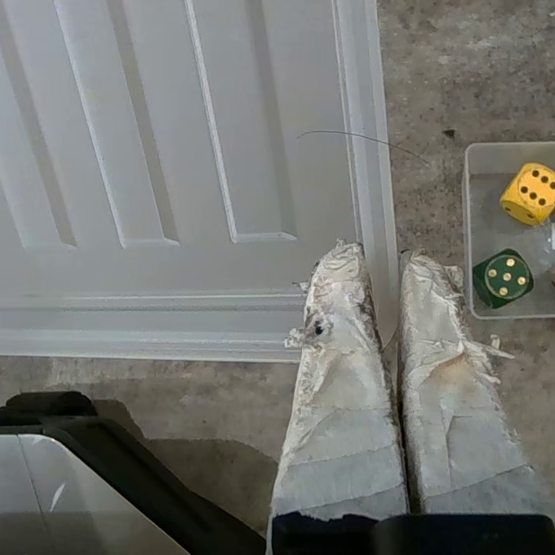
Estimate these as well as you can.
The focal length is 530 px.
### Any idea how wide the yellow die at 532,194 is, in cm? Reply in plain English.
The yellow die at 532,194 is approximately 5.3 cm in width.

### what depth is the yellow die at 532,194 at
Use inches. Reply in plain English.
The camera sees the yellow die at 532,194 at a depth of 22.1 in.

